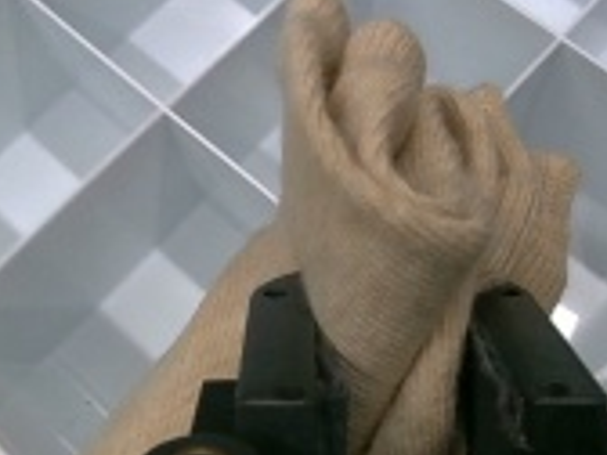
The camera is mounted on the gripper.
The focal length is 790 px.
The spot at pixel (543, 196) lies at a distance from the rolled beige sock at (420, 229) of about 3 cm.
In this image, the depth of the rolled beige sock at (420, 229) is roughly 8 cm.
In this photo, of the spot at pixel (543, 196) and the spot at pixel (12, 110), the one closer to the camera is the spot at pixel (543, 196).
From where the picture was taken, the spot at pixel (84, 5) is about 25 cm away.
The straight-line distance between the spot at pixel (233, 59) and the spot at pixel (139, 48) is 7 cm.
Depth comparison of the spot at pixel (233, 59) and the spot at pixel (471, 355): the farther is the spot at pixel (233, 59).
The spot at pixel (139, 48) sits 27 cm from the camera.
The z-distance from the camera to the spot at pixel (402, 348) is 9 cm.
